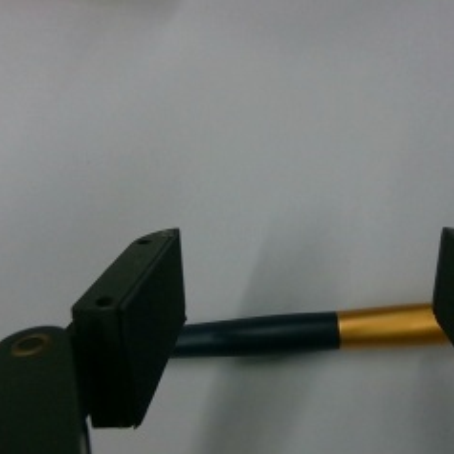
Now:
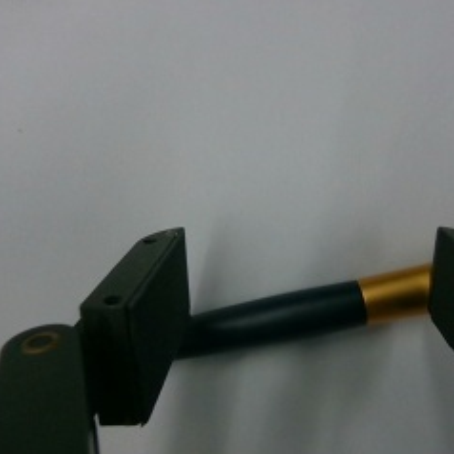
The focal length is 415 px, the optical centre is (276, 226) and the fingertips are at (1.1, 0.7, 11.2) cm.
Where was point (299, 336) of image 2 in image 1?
[281, 352]
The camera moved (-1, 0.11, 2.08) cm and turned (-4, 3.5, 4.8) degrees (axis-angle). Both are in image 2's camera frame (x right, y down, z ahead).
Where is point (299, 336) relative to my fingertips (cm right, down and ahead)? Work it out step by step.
Match in image 1: (281, 352)
Lens distortion: small
Without the rotation = (281, 352) rotated by (4, -3.5, -4.8) degrees = (265, 321)
Disparity in x = 265 - 299 = -34 px
Pixels from centre = 265 - 276 = -11 px
Depth = (focal length * move right - pixels from centre * move ahead) / disparity = (415 * (-1) - (-11) * 2.08) / (-34) = (-415 - (-22.88)) / (-34) = -392.12 / (-34) = 11.5 cm
Right of the camera = (x - centre x) * depth / focal length = (299 - 276) * 11.5 / 415 = 0.6 cm
Down from the camera = (y - centre y) * depth / focal length = (336 - 226) * 11.5 / 415 = 3.0 cm
Offset = (right, down, depth) - fingertips = (0.6, 3.0, 11.5) - (1.1, 0.7, 11.2) = (-0.5, 2.3, 0.3) cm
Would closing now pinch that exact spot? no
